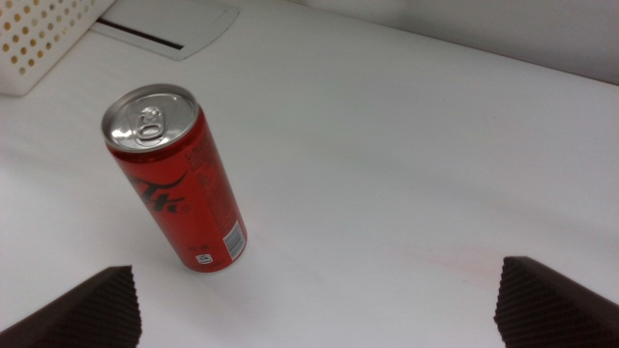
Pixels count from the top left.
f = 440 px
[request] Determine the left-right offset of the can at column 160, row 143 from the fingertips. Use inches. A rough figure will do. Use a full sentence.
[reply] The left-right offset of the can at column 160, row 143 with respect to the end effector is 3 in left.
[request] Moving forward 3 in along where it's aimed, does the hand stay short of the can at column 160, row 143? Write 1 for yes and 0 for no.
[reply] 1
